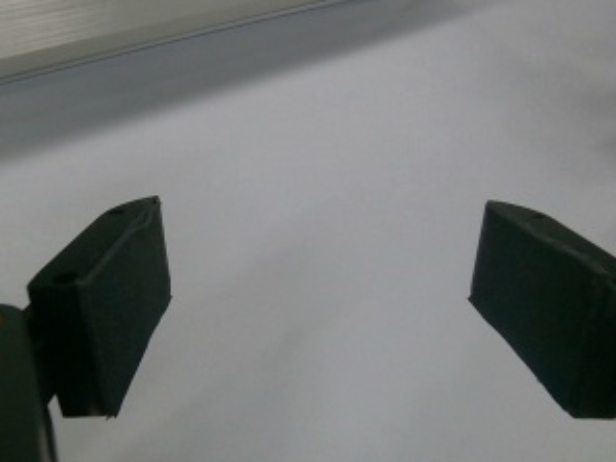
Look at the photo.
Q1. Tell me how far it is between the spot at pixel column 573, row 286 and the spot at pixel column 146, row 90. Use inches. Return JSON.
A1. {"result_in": 8.5}

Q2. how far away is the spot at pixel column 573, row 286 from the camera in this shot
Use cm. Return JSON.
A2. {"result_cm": 7.9}

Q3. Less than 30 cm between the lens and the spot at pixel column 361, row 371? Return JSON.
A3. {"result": true}

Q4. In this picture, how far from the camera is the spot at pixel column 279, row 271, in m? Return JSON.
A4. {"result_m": 0.194}

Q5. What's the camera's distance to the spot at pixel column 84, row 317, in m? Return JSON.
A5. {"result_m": 0.070}

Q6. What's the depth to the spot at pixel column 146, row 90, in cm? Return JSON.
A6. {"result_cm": 23.2}

